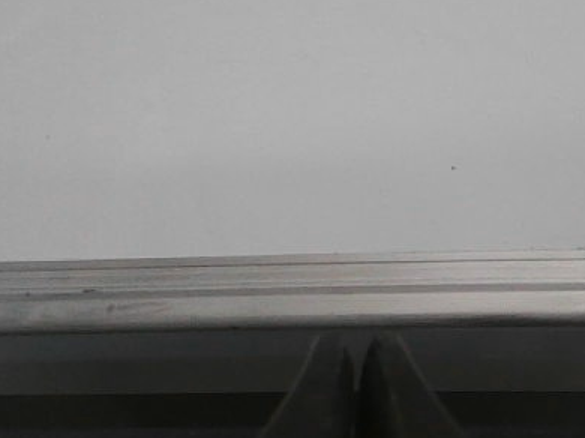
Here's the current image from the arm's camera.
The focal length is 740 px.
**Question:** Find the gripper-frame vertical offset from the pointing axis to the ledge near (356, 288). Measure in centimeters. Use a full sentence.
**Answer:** For the arm to point straight at the ledge near (356, 288), its up/down shift in the end effector's frame is 3.1cm down.

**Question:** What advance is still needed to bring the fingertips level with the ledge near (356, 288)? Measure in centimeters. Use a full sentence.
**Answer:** The approach depth from the fingertips to the ledge near (356, 288) is about 8.7cm.

